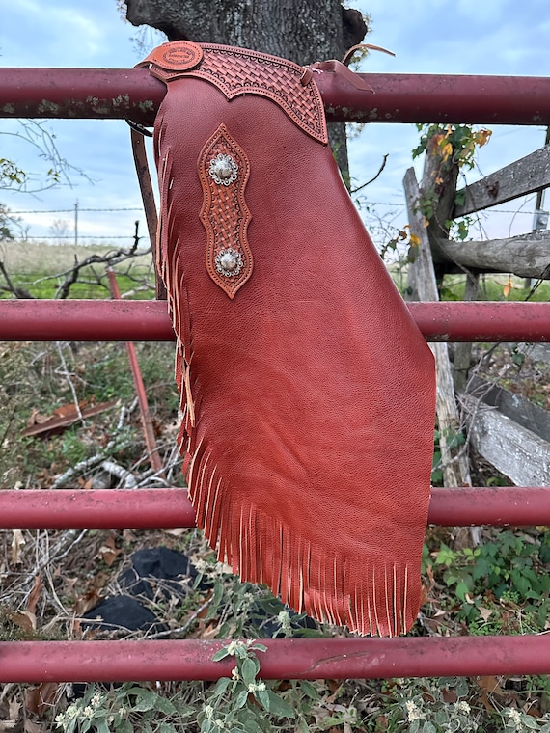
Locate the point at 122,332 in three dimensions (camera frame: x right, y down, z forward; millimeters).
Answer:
(-261, -59, 827)

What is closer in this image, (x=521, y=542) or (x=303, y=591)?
(x=303, y=591)

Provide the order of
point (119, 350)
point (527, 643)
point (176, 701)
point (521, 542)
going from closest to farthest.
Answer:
point (527, 643)
point (176, 701)
point (521, 542)
point (119, 350)

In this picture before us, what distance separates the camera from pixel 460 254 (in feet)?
8.63

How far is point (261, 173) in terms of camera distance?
0.79 meters

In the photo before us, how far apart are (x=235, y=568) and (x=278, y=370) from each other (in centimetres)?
37

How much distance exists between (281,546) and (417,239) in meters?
2.34

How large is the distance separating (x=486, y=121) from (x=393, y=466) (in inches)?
24.3

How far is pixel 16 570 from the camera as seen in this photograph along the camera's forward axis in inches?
85.1

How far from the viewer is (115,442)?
9.72 feet

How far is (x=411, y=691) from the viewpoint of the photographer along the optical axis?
117cm

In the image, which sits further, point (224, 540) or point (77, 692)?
point (77, 692)

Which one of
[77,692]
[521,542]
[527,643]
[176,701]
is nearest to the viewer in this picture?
[527,643]

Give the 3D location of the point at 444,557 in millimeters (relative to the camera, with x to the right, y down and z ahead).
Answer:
(695, 786, 1984)

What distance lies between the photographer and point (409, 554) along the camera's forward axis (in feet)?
2.68

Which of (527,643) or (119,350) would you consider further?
(119,350)

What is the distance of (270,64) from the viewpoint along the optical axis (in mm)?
812

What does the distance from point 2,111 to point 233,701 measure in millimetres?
1142

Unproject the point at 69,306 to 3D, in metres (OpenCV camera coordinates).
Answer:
(-0.35, -0.10, 0.83)

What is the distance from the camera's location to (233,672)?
933 mm

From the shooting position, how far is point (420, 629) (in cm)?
178

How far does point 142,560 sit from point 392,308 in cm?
171

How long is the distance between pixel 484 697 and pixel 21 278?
5538mm
